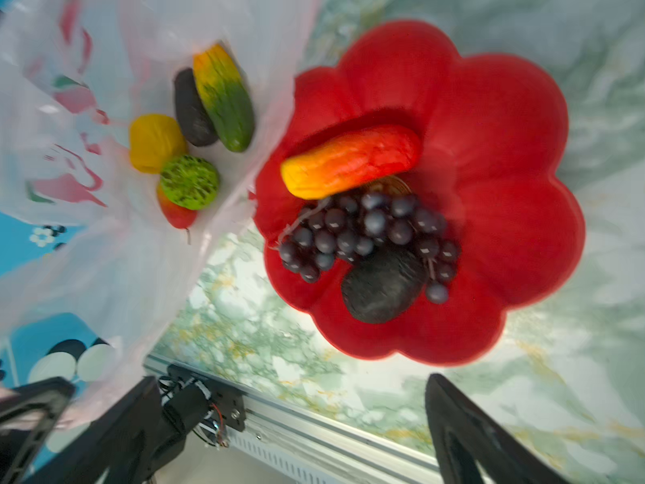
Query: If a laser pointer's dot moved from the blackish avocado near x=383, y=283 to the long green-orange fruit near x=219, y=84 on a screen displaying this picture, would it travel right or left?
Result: left
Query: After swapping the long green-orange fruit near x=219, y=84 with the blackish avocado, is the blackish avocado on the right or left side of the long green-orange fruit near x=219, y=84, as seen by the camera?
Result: left
